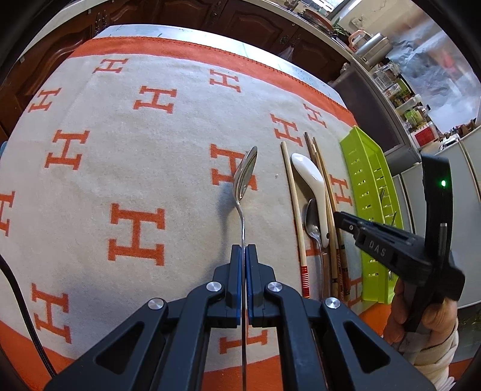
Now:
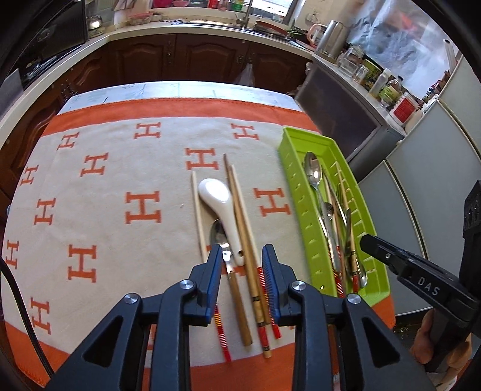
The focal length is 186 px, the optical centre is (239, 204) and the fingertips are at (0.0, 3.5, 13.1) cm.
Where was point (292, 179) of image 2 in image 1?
[356, 174]
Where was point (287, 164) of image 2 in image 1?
[352, 159]
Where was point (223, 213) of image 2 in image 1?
[319, 193]
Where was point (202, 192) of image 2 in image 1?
[298, 166]
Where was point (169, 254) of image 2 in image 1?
[269, 230]
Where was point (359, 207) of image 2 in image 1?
[395, 214]
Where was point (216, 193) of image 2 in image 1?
[313, 171]
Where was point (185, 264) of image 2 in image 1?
[285, 243]
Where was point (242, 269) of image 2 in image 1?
[326, 251]
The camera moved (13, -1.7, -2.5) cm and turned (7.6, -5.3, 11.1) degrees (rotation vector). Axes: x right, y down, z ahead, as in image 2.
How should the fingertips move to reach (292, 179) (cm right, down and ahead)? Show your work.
In image 1: (356, 174)
Lens distortion: too large to triangulate
Estimated depth ≈ 27.7 cm
Right of the camera ≈ 8.2 cm
Down from the camera ≈ -3.8 cm
Offset = (right, down, depth) - fingertips = (8.2, -3.8, 27.7) - (0.0, 3.5, 13.1) = (8.2, -7.3, 14.6) cm
Between the fingers? no
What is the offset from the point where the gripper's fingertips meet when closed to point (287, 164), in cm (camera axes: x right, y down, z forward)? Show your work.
In image 1: (352, 159)
Lens distortion: too large to triangulate
Estimated depth ≈ 29.1 cm
Right of the camera ≈ 7.9 cm
Down from the camera ≈ -6.5 cm
Offset = (right, down, depth) - fingertips = (7.9, -6.5, 29.1) - (0.0, 3.5, 13.1) = (7.9, -10.0, 16.0) cm
Between the fingers? no
